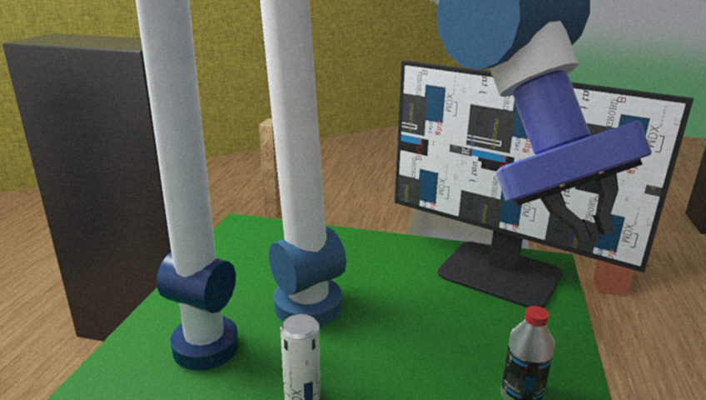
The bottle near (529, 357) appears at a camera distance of 75.0 cm.
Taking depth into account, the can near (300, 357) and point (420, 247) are 53.1 cm apart.
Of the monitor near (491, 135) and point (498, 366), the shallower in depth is point (498, 366).
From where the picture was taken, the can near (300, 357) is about 74.3 cm away.
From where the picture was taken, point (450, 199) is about 111.4 cm away.
